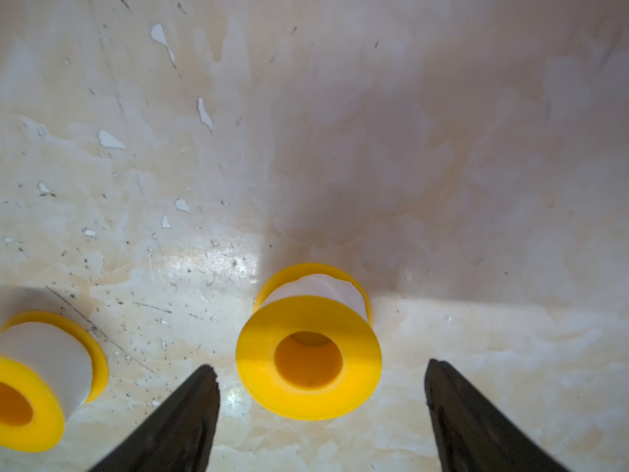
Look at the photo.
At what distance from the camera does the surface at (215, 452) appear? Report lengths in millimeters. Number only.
166
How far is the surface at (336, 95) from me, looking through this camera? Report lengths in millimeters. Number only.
98
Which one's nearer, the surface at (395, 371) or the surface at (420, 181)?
surface at (420, 181)
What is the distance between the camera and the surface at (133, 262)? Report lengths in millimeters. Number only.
127
